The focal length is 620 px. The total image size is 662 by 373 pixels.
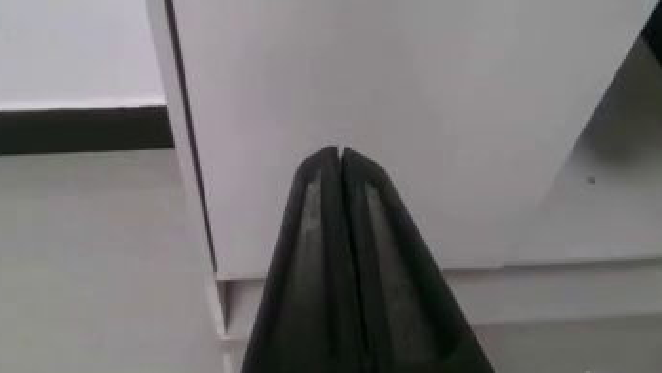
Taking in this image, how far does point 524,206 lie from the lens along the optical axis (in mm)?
409

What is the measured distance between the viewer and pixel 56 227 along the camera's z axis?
0.590 meters

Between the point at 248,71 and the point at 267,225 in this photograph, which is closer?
the point at 248,71

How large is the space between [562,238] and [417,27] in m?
0.263

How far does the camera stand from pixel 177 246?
0.590 metres

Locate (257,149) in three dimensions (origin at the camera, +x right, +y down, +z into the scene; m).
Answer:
(-0.041, -0.020, 0.338)

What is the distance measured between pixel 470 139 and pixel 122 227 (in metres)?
0.379

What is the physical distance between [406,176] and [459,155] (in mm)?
33

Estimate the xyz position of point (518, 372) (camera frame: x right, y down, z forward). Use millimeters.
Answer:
(162, 163, 555)

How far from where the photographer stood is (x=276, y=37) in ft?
0.918

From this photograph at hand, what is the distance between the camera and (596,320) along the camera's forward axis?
1.938ft

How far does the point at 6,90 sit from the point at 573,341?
0.575 metres

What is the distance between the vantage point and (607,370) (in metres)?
0.563

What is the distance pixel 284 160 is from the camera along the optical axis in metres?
0.348

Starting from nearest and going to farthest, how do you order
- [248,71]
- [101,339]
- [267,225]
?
[248,71] → [267,225] → [101,339]

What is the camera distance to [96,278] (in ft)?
1.850

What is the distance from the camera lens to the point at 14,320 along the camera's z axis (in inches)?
21.03

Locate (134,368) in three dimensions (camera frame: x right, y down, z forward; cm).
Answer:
(-17.1, 15.6, 52.2)

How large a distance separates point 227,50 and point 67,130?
0.395 m

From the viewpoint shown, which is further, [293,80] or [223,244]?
[223,244]

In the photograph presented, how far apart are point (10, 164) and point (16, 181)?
0.024m

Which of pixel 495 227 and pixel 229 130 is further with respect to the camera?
pixel 495 227

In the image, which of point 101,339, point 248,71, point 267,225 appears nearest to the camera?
point 248,71
